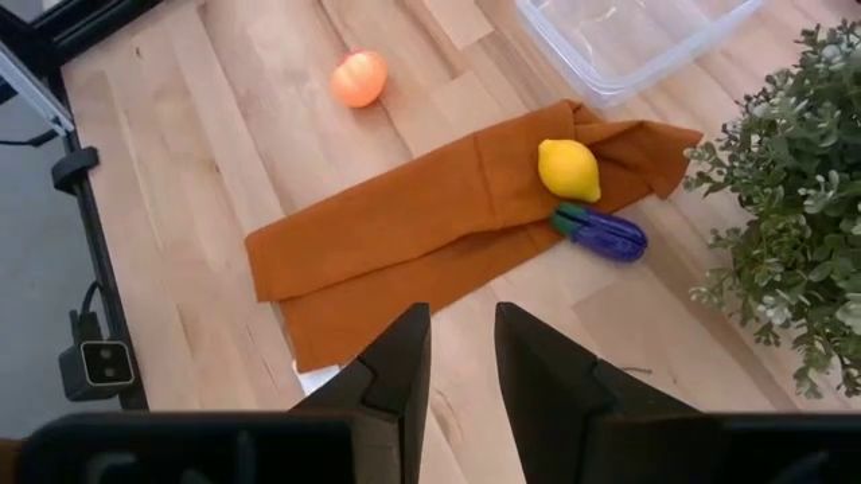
[request] How far ahead along the tool axis is the orange cloth located at 428,229 from the TCP in cm? Number only.
[reply] 26.9
[request] How far is the potted plant beyond where the jaws currently end, along the gripper axis in cm? Number only.
[reply] 11.0
[request] Is the potted plant on the gripper's right or left side?
[reply] right
[request] How far apart sideways are the gripper tips and the orange cloth located at 428,229, and in what direction in cm?
[reply] left 1.0
[request] Which way, up or down in the wrist camera picture, should the jaws move so they point straight at the potted plant?
[reply] up
